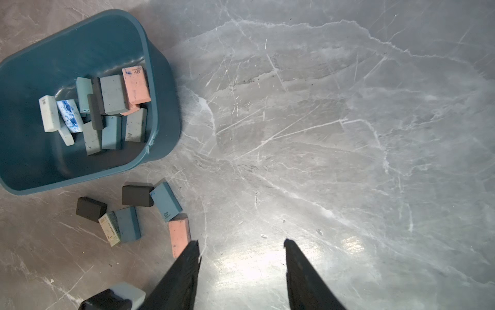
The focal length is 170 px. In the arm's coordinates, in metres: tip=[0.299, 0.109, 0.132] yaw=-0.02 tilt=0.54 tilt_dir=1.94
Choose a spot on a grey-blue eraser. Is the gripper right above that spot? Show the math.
Grey-blue eraser: at (167, 204)
Going straight down, the gripper lands at: (265, 199)
Offset right in the image ≈ -0.129 m
Offset up in the image ≈ -0.012 m
Image right, in the arm's axes = (cos(yaw), sin(yaw)) = (cos(-0.02), sin(-0.02)) = (1.000, -0.020)
Image up, in the arm's axes = (-sin(yaw), cos(yaw)) = (0.020, 1.000)
Move = offset right * image right + offset up * image up = -0.129 * (1.000, -0.020) + (-0.012) * (0.020, 1.000) = (-0.129, -0.009) m
New position = tip + move = (0.299, 0.109) + (-0.129, -0.009) = (0.170, 0.100) m
Distance to move = sqrt((-0.129)^2 + (-0.009)^2) = 0.129 m
Lined up (within 0.02 m)? 0.129 >= 0.02, so no
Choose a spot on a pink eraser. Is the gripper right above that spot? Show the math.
Pink eraser: at (138, 93)
Going straight down, the gripper lands at: (265, 199)
Offset right in the image ≈ -0.160 m
Offset up in the image ≈ 0.124 m
Image right, in the arm's axes = (cos(yaw), sin(yaw)) = (cos(-0.02), sin(-0.02)) = (1.000, -0.020)
Image up, in the arm's axes = (-sin(yaw), cos(yaw)) = (0.020, 1.000)
Move = offset right * image right + offset up * image up = -0.160 * (1.000, -0.020) + 0.124 * (0.020, 1.000) = (-0.158, 0.127) m
New position = tip + move = (0.299, 0.109) + (-0.158, 0.127) = (0.141, 0.236) m
Distance to move = sqrt((-0.158)^2 + 0.127^2) = 0.203 m
Lined up (within 0.02 m)? 0.203 >= 0.02, so no
